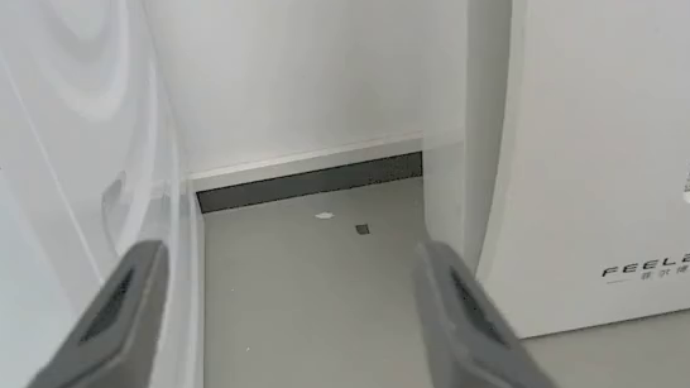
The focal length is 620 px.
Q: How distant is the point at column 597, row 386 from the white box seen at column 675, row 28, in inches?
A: ~13.9 in
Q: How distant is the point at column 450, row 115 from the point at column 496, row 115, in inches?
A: ~2.5 in
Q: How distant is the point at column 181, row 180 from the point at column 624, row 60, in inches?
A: ~20.4 in
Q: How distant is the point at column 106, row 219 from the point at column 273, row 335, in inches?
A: ~13.9 in
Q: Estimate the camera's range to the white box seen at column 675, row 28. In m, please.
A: 0.461 m, roughly.
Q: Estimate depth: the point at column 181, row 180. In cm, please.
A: Close to 78.1 cm.
